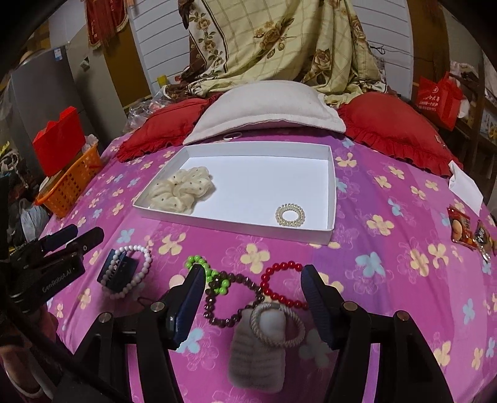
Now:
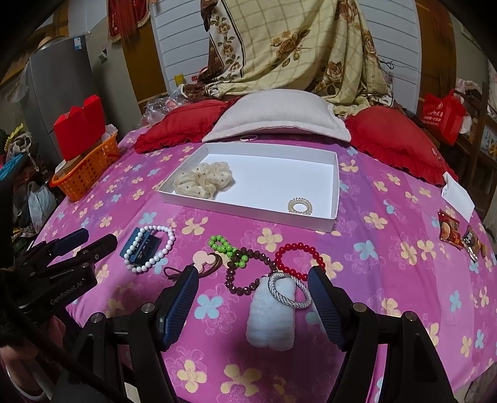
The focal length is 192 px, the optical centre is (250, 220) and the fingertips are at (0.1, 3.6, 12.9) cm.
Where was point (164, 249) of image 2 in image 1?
[141, 272]
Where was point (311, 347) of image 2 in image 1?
[304, 388]
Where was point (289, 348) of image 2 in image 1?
[278, 390]
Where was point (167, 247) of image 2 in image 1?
[143, 271]
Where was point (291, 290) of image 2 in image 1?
[281, 323]
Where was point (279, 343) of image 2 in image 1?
[267, 383]
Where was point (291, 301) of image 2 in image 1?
[281, 340]
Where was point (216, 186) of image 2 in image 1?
[193, 196]
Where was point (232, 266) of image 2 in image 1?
[211, 293]
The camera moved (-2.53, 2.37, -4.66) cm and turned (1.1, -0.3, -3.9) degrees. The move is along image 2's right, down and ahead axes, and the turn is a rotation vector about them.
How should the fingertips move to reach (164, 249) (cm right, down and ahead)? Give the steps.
Same point in image 1: (141, 272)
Lens distortion: too large to triangulate
Estimated depth ≈ 28.4 cm
Right of the camera ≈ -13.7 cm
Down from the camera ≈ 4.7 cm
From the fingertips = (right, down, depth) - fingertips = (-13.7, 4.7, 28.4) - (0.1, 3.6, 12.9) = (-13.8, 1.1, 15.5) cm
Between the fingers? no
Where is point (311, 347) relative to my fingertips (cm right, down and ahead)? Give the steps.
Same point in image 1: (304, 388)
Lens distortion: too large to triangulate
Estimated depth ≈ 17.2 cm
Right of the camera ≈ 6.9 cm
Down from the camera ≈ 14.3 cm
From the fingertips = (right, down, depth) - fingertips = (6.9, 14.3, 17.2) - (0.1, 3.6, 12.9) = (6.8, 10.7, 4.3) cm
Between the fingers? no
